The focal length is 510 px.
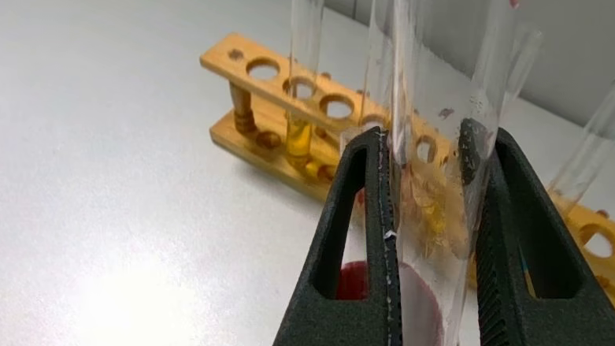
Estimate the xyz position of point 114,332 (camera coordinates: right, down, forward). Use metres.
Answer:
(-0.111, 0.094, 0.322)

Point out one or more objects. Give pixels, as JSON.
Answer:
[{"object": "clear test tube", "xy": [457, 72]}]

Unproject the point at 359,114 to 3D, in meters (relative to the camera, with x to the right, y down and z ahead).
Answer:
(0.034, -0.037, 0.326)

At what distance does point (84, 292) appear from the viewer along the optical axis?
339 mm

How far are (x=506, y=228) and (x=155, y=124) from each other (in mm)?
377

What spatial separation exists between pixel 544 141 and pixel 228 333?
313mm

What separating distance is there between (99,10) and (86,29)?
3.3 cm

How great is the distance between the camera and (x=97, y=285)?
1.124 feet

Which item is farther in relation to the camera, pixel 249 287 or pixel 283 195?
pixel 283 195

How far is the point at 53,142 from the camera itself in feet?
1.38

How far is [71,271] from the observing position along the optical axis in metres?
0.35

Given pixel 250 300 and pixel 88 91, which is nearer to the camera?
pixel 250 300

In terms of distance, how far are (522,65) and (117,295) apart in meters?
0.27

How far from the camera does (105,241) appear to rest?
0.36 metres

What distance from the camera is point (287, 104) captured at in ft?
1.09

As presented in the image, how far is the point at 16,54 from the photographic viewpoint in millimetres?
484

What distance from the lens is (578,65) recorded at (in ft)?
1.39
